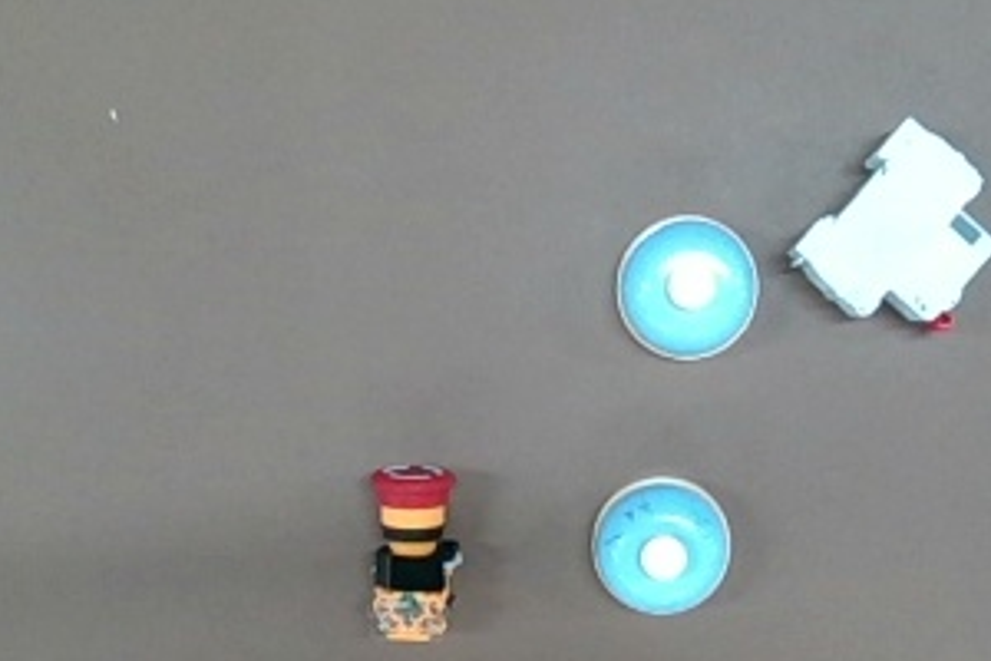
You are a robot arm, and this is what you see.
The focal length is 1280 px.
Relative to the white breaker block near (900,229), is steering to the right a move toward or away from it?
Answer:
Toward.
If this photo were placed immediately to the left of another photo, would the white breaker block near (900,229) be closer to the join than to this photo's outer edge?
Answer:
Yes.
